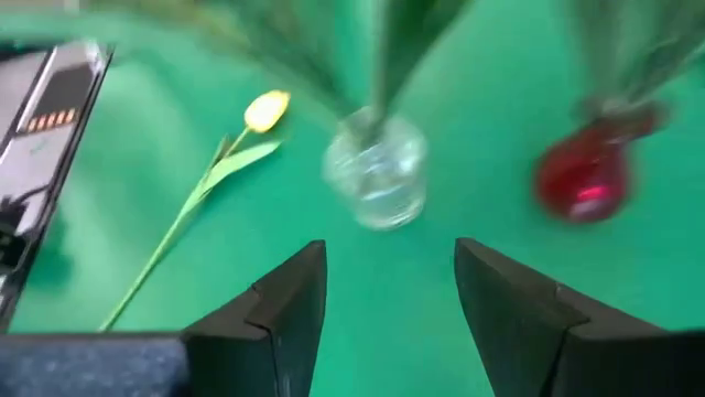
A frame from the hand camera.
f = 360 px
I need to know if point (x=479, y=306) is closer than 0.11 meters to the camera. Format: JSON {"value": true}
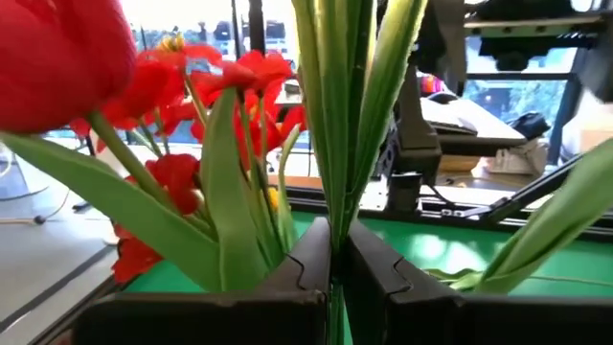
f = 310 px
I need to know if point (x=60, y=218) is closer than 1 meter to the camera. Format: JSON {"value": false}
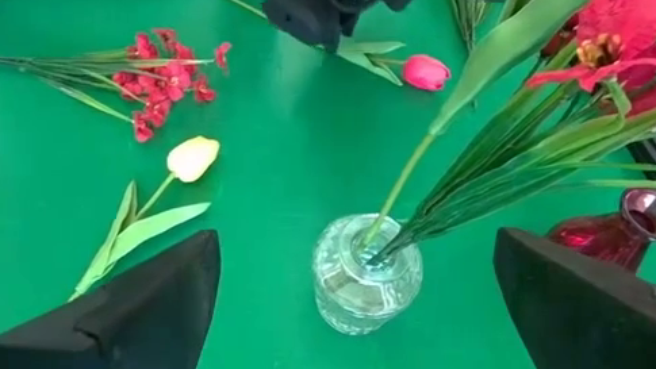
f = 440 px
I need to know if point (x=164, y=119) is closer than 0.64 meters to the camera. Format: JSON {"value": true}
